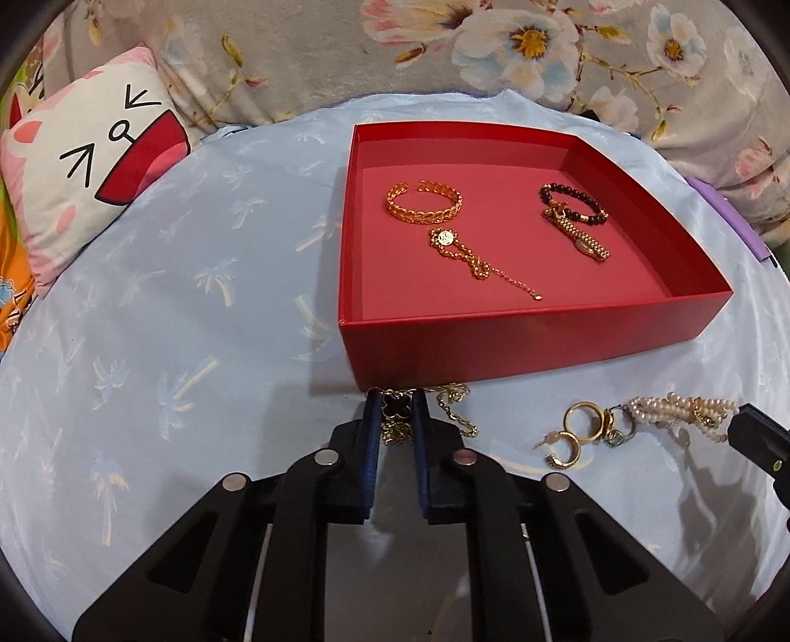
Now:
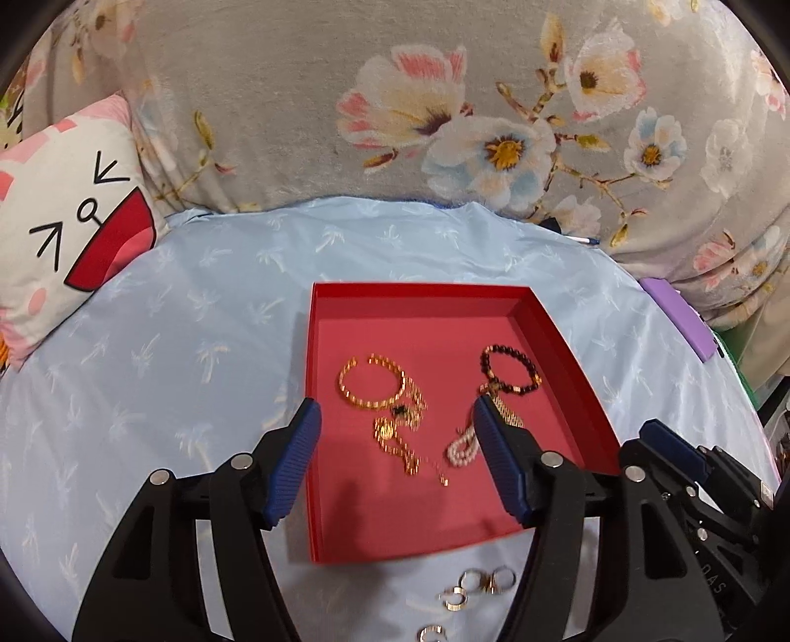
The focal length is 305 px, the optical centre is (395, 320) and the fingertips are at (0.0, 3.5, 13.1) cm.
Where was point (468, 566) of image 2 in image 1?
[572, 399]
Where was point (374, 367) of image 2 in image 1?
[425, 193]
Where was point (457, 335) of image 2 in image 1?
[511, 176]
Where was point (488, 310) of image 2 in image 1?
[539, 160]
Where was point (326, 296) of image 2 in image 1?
[368, 139]
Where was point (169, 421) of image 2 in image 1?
[191, 269]
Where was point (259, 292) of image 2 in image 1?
[297, 161]
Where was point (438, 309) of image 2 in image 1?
[487, 154]
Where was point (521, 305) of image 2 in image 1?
[572, 156]
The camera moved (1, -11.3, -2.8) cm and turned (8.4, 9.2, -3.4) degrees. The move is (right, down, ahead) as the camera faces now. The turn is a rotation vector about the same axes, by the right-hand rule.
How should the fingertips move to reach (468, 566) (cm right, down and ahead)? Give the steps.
In image 1: (572, 399)
Lens distortion: too large to triangulate
Depth by eye ≈ 15.9 cm
Right of the camera ≈ 5.2 cm
Down from the camera ≈ 17.4 cm
From the fingertips = (right, down, depth) - fingertips = (5.2, 17.4, 15.9) - (0.0, 3.5, 13.1) = (5.2, 13.9, 2.8) cm
Would the fingertips close on that exact spot? no
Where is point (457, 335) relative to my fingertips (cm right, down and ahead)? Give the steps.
In image 1: (511, 176)
Lens distortion: too large to triangulate
Depth by eye ≈ 32.5 cm
Right of the camera ≈ 6.8 cm
Down from the camera ≈ 1.5 cm
From the fingertips = (right, down, depth) - fingertips = (6.8, 1.5, 32.5) - (0.0, 3.5, 13.1) = (6.8, -2.0, 19.4) cm
Would the fingertips close on that exact spot? no
